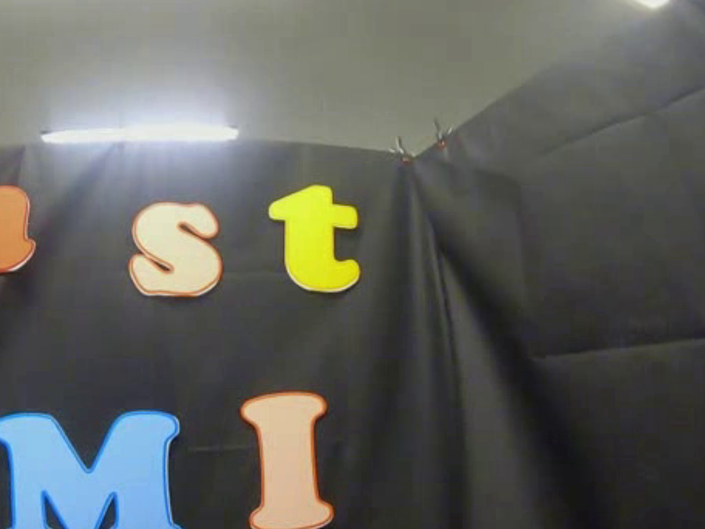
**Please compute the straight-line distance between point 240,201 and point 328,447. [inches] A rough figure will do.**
23 inches

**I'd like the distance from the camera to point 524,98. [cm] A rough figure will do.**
95 centimeters

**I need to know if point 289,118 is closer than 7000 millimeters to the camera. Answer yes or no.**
yes

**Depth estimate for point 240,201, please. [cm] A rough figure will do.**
103 centimeters

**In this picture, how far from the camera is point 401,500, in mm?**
791 millimeters

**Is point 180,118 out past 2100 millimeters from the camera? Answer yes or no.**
yes

